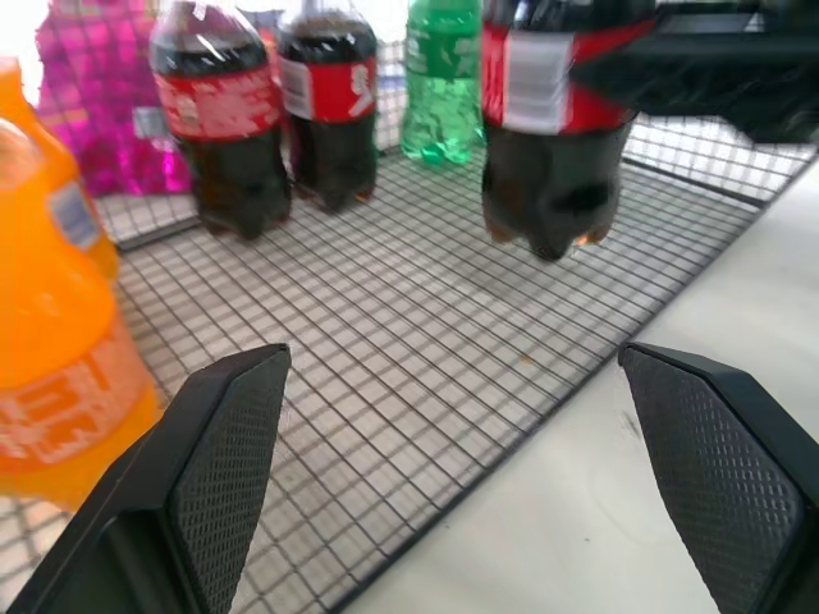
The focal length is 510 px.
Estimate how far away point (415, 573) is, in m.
0.165
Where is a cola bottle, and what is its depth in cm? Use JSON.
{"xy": [328, 45], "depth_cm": 28.0}
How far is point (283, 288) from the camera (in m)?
0.286
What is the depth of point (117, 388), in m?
0.168
